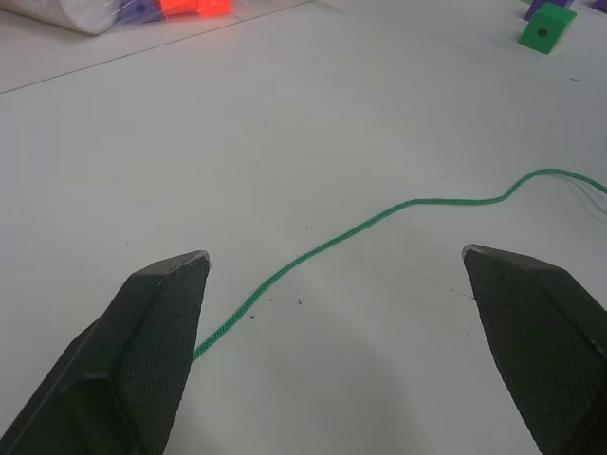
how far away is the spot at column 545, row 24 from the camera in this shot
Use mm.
350
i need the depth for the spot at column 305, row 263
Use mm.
167
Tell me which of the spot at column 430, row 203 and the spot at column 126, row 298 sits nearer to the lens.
spot at column 126, row 298
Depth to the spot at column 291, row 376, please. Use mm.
132
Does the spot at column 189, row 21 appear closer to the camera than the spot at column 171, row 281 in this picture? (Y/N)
N
